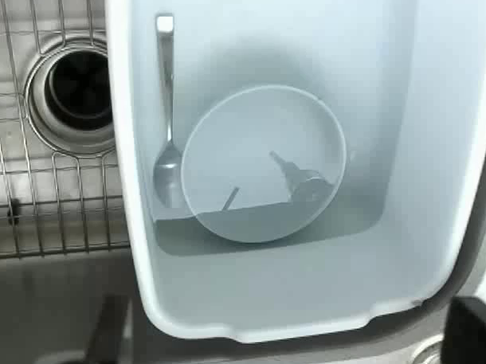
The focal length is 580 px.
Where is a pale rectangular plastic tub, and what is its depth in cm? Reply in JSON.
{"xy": [382, 36], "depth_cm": 52.4}
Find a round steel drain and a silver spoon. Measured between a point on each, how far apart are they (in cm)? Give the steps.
Round steel drain: pixel (67, 95), depth: about 63.4 cm
Silver spoon: pixel (170, 159), depth: about 57.4 cm
Offset across the image: about 13.7 cm
Depth offset = 63.4 - 57.4 = 6.0 cm
Total distance = sqrt(offset across the image^2 + depth offset^2) = sqrt(13.7^2 + 6.0^2) = 15.0 cm
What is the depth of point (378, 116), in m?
0.562
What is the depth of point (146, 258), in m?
0.458
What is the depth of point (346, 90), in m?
0.558
